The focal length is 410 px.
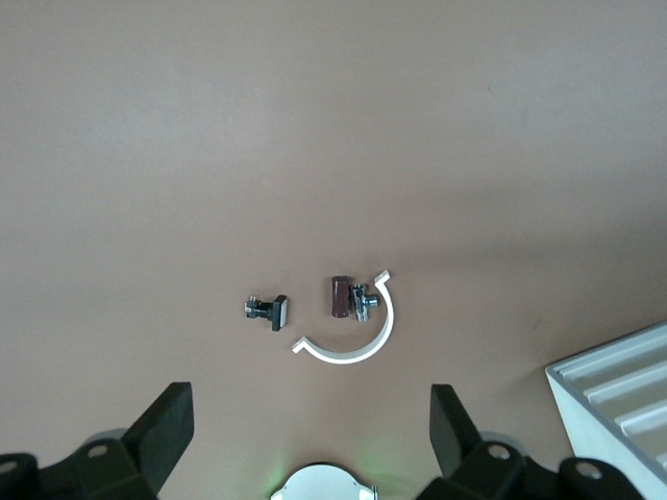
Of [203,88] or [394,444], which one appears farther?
[394,444]

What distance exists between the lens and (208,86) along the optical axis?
57.5 centimetres

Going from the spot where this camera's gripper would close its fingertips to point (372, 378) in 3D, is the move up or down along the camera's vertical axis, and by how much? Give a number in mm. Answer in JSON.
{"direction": "down", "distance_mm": 151}

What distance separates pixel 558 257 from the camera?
2.102 feet

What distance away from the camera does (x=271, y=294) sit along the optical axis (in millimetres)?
653

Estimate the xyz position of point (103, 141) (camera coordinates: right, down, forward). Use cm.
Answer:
(-34.5, -16.8, 59.2)

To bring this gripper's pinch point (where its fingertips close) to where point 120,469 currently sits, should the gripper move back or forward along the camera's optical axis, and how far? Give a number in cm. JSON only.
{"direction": "back", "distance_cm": 6.8}

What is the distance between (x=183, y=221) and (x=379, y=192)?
305mm

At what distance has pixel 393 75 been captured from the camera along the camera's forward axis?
57.2 cm

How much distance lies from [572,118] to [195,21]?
0.556m

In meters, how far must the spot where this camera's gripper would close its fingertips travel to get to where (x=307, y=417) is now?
0.592

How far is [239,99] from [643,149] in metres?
0.604

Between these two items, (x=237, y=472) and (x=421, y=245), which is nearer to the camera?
(x=421, y=245)

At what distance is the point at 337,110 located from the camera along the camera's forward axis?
22.99 inches

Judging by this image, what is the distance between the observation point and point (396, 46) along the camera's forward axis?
56.3 centimetres

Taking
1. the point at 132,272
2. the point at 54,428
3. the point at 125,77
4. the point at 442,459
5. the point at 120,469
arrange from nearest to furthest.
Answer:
1. the point at 120,469
2. the point at 442,459
3. the point at 125,77
4. the point at 132,272
5. the point at 54,428

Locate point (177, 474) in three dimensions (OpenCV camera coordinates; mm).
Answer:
(-294, 407, 740)

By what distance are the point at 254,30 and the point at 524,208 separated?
18.68 inches

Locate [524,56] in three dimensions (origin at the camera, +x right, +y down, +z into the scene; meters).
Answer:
(0.266, -0.280, 0.567)

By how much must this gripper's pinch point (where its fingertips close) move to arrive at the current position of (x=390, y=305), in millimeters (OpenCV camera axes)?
(95, 19, 475)

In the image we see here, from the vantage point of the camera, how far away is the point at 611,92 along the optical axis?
57.9 cm

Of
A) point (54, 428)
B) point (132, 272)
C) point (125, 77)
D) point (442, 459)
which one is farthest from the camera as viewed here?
point (54, 428)

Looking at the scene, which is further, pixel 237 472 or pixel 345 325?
pixel 237 472

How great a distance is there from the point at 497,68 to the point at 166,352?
2.235 ft

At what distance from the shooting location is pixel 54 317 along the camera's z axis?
661mm

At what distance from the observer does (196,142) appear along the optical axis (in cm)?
59.4

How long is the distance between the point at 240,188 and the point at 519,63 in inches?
17.42
